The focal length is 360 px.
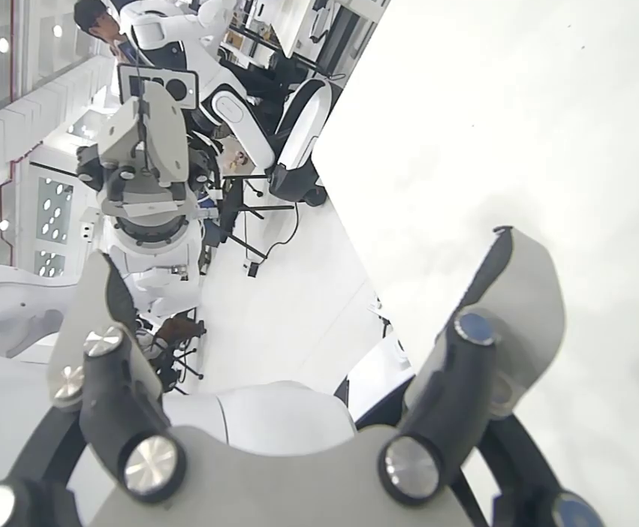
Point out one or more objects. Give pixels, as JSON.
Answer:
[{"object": "tie", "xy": [51, 167]}]

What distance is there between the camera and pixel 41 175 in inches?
187.21

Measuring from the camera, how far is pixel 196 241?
0.371m

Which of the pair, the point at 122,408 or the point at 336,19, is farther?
the point at 336,19

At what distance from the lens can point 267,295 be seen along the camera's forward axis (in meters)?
2.714

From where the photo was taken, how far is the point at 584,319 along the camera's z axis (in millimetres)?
223

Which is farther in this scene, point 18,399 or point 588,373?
point 18,399

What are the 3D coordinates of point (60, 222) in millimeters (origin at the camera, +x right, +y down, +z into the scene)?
(-4096, -661, 5017)

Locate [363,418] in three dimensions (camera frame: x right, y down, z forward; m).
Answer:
(0.107, 0.362, 0.851)

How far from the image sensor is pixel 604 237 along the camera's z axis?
0.727ft

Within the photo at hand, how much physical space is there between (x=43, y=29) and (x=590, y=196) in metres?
6.696

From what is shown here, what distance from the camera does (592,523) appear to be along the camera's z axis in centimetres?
6.8

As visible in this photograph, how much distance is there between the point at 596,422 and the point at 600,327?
5.3 cm

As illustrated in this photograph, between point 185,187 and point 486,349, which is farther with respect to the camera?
point 185,187

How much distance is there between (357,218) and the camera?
1.528 feet

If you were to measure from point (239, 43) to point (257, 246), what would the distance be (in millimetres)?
1873

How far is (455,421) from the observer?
0.225 feet

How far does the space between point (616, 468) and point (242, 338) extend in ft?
9.863
